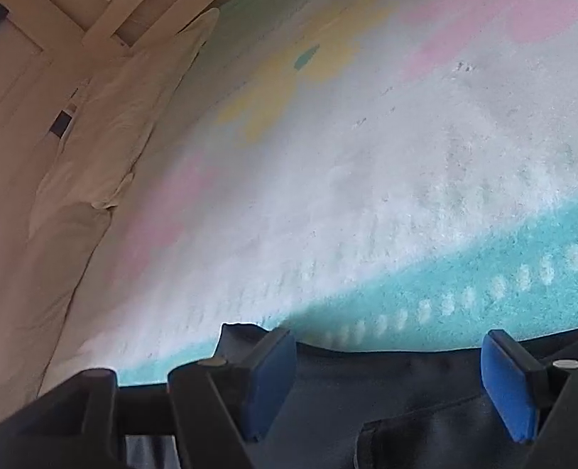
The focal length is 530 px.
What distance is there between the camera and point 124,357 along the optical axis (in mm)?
657

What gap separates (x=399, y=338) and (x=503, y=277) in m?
0.082

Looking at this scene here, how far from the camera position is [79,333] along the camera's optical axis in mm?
860

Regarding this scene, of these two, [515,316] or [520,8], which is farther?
[520,8]

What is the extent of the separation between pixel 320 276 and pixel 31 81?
1324 millimetres

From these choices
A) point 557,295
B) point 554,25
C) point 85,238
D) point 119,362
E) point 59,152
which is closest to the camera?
point 557,295

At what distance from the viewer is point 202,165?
32.08 inches

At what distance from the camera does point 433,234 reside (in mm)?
365

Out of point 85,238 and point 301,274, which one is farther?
point 85,238

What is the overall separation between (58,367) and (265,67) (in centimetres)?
63.3

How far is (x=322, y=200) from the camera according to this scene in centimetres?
50.0

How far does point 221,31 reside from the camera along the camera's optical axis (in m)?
1.266

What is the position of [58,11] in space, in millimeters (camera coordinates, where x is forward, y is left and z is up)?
(1471, 770, 691)

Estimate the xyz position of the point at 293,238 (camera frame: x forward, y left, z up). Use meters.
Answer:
(0.503, -0.004, -0.004)

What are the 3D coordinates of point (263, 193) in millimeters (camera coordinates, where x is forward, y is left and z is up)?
(606, 30, 47)

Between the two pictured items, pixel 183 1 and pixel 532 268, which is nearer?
pixel 532 268

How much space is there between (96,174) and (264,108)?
558 millimetres

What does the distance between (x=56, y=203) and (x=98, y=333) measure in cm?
50.9

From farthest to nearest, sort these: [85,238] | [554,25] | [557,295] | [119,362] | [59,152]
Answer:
1. [59,152]
2. [85,238]
3. [119,362]
4. [554,25]
5. [557,295]

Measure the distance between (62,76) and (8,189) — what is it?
0.405 meters

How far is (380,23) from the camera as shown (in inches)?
25.03

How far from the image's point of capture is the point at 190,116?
1.028 meters

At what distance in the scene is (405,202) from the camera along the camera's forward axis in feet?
1.333
